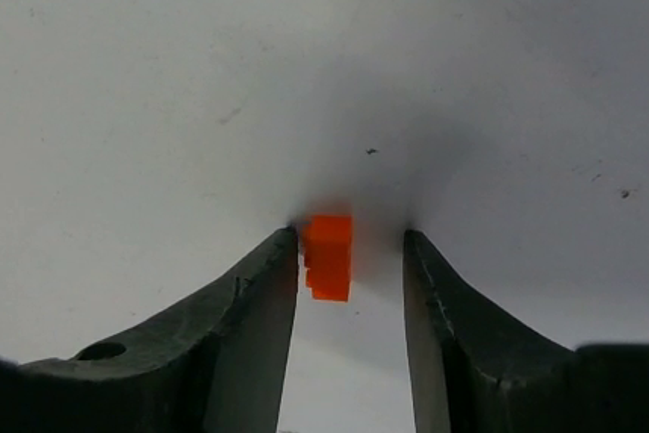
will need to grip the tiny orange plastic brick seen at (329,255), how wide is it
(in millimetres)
12 millimetres.
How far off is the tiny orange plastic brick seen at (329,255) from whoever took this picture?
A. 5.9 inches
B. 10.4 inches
A. 5.9 inches
